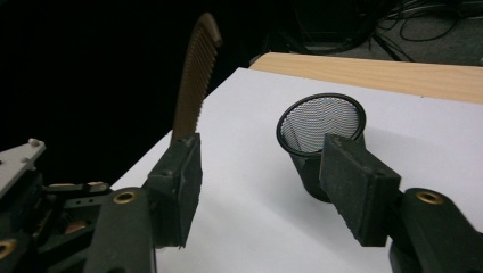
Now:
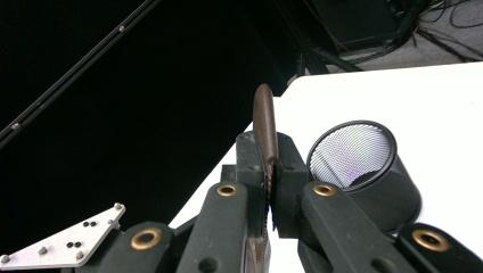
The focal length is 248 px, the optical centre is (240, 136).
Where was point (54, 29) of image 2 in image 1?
out of view
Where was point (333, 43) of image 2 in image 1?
[299, 30]
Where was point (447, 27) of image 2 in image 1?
[396, 37]
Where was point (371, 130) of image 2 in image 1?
[343, 103]
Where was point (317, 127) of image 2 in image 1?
[282, 102]
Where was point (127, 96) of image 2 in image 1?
[71, 40]
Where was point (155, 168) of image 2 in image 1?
[98, 128]
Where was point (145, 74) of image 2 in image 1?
[97, 19]
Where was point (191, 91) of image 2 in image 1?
[149, 50]
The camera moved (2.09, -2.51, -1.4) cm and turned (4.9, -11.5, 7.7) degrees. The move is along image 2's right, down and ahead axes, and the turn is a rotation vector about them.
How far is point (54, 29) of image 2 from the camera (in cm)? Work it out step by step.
Same point in image 1: out of view, so can't triangulate
Depth ~ 92.1 cm
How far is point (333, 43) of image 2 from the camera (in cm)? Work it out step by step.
Same point in image 1: (299, 30)
Lens distortion: small
Corrected for the turn = (299, 30) rotated by (-4.9, 11.5, -7.7) degrees = (337, 38)
Shift in y = 38 - 43 = -5 px, too small to triangulate
Depth ~ 148.0 cm
